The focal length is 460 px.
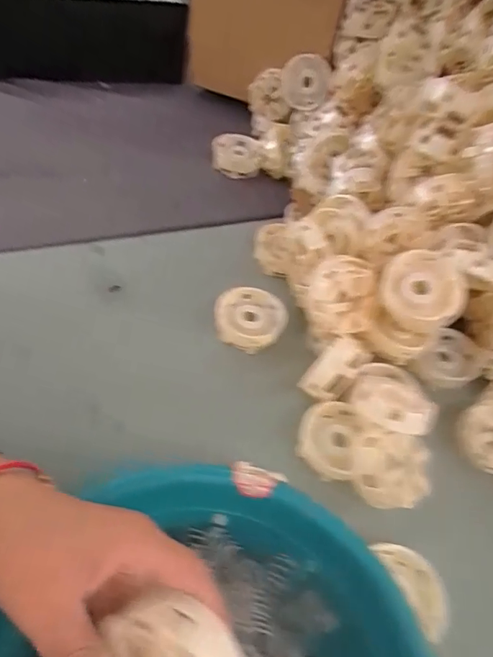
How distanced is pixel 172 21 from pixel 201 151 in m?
0.245

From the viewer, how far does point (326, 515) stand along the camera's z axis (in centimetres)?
29.1

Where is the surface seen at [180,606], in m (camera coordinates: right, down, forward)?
(-0.029, 0.123, 0.197)

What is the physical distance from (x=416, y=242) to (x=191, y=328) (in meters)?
0.242

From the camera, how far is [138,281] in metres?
0.520

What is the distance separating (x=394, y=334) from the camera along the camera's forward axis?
44.9 cm

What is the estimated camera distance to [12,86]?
73.2cm

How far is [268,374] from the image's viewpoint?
45.6cm

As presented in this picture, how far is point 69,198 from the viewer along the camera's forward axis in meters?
0.592

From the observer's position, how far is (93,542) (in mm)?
207

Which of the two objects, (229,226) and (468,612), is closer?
(468,612)

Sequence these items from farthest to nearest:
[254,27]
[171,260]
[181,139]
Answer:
[254,27] → [181,139] → [171,260]

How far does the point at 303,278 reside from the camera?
1.581 ft

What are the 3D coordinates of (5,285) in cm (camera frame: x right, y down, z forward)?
(-25.4, -4.4, 48.8)

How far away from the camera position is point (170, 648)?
0.183 m

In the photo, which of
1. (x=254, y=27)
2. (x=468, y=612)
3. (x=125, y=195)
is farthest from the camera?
(x=254, y=27)

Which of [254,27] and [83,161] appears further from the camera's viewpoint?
[254,27]

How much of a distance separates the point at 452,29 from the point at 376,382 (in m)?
0.399

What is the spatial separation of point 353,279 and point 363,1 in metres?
0.405

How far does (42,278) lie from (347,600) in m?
0.425

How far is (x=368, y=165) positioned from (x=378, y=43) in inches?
6.98

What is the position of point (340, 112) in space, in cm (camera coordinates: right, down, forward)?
(11.9, -27.2, 60.6)
